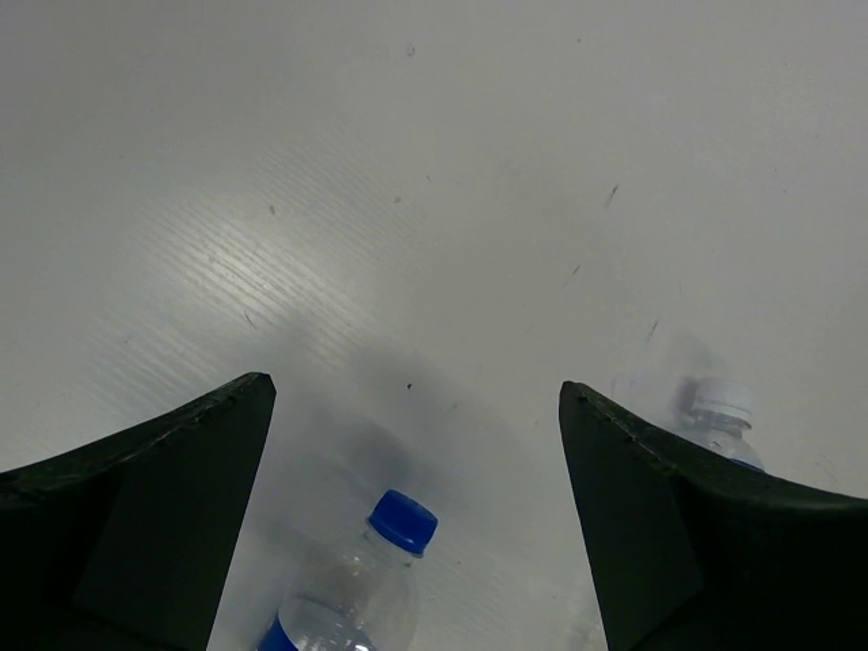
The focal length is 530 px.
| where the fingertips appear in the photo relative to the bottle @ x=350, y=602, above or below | above |
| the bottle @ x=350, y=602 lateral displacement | 1.4 inches left |
